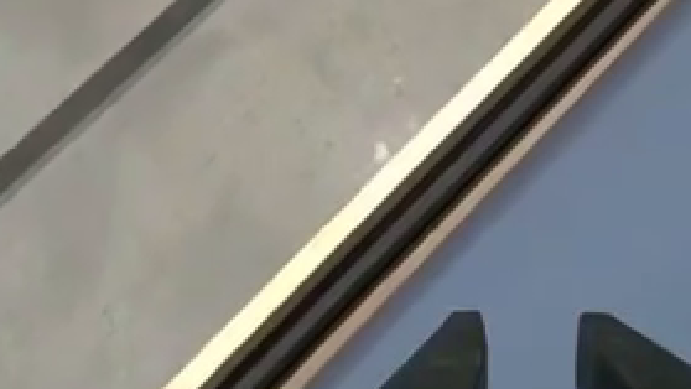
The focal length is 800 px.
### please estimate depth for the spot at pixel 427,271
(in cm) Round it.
36 cm, roughly.

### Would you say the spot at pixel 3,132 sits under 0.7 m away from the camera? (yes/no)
no

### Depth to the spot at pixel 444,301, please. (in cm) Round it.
36 cm.

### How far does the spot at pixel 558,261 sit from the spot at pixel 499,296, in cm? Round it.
Approximately 3 cm.

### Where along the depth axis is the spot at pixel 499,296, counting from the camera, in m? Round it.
It's roughly 0.35 m from the lens.

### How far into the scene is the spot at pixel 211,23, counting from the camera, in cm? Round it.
159 cm or so.

